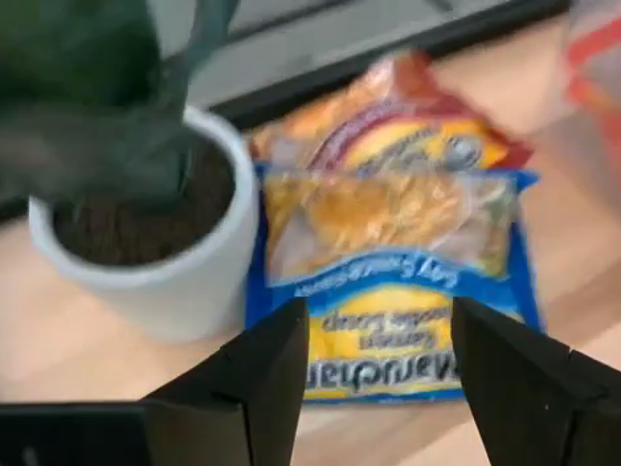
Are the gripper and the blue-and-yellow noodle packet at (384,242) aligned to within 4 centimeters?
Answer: Yep.
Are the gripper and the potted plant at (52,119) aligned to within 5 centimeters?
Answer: Nope.
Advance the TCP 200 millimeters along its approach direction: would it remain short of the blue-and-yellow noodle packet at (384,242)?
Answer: Nope.
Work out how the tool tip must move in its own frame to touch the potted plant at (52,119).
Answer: Left: 8.3 centimeters, up: 4.8 centimeters and forward: 1.4 centimeters.
